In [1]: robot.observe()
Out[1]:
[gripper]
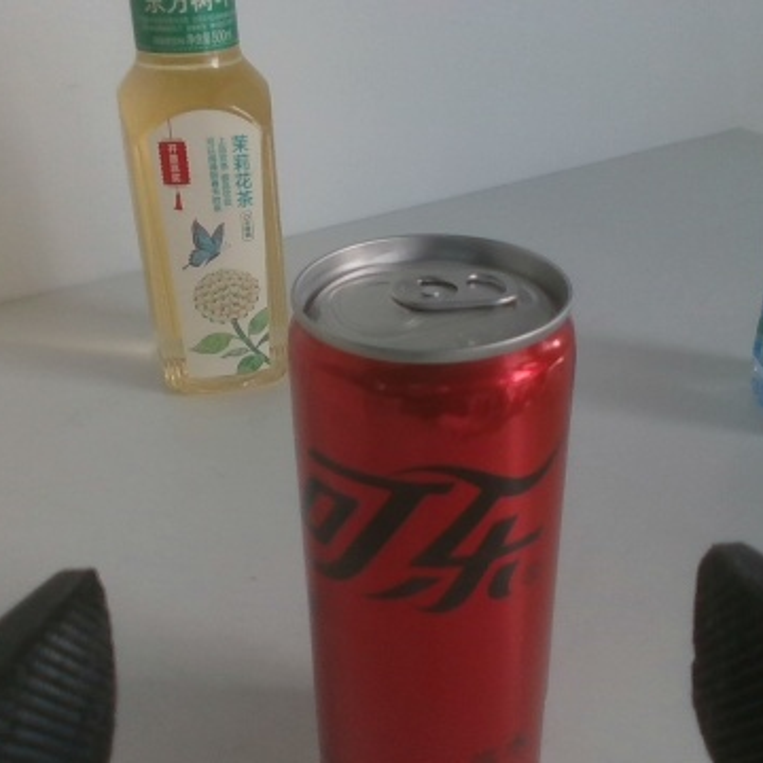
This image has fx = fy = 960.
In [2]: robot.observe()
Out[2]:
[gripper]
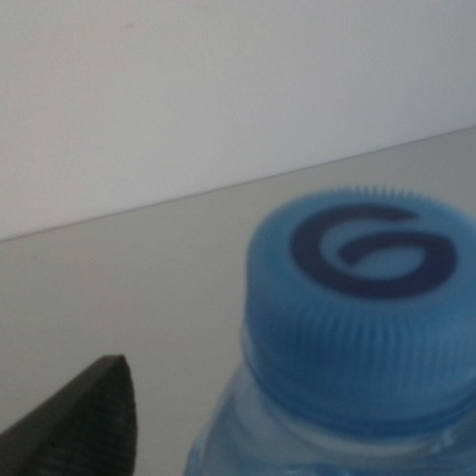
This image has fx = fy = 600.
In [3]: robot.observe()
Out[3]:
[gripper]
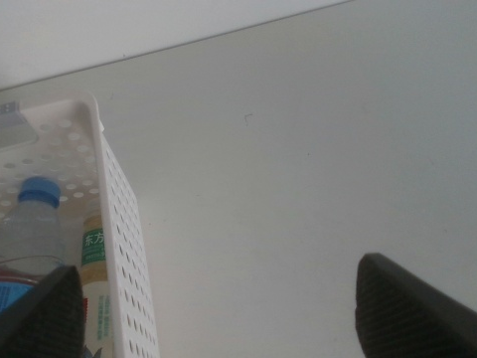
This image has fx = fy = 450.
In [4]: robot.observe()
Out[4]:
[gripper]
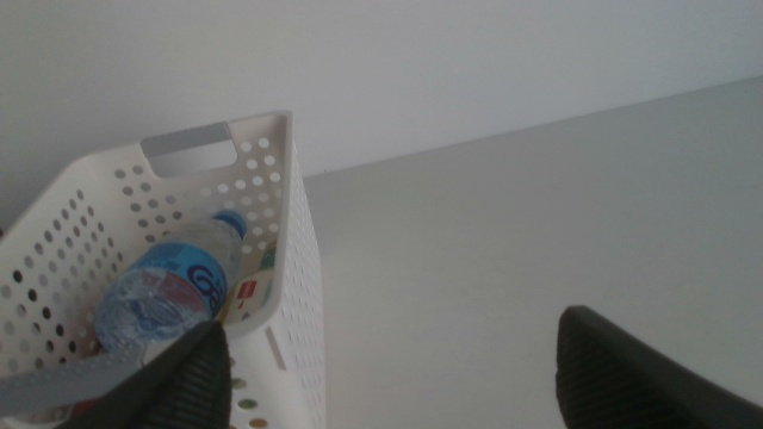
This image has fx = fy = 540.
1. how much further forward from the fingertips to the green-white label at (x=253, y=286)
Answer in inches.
roughly 11.5 inches
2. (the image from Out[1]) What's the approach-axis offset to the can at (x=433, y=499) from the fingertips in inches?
roughly 2.2 inches
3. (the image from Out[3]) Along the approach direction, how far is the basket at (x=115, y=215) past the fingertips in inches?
roughly 6.2 inches
